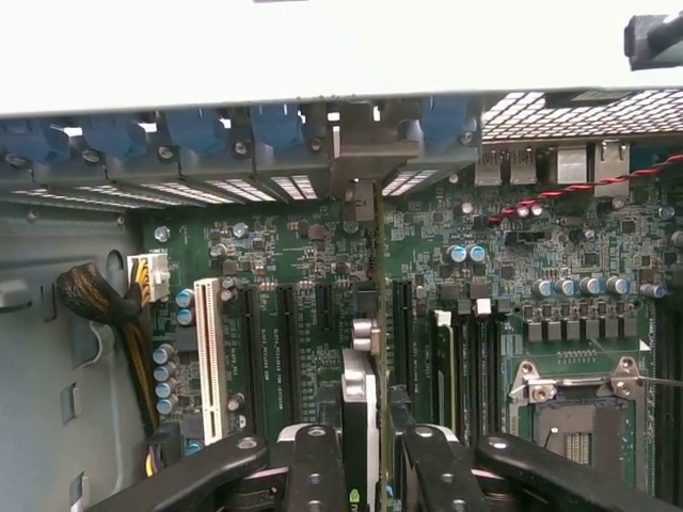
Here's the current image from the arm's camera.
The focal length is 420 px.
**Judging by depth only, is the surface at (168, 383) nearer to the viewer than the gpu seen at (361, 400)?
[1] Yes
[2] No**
2

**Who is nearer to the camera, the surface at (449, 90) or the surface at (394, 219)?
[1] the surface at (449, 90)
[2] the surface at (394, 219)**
1

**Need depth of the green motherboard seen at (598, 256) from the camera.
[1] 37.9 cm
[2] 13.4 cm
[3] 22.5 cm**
3

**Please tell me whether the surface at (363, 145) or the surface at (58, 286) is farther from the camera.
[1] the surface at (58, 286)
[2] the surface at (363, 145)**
1

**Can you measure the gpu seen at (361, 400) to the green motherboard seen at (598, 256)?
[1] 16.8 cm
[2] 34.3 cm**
1

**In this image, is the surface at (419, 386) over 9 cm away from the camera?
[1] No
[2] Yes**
2

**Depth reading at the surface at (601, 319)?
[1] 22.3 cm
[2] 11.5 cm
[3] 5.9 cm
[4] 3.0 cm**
1

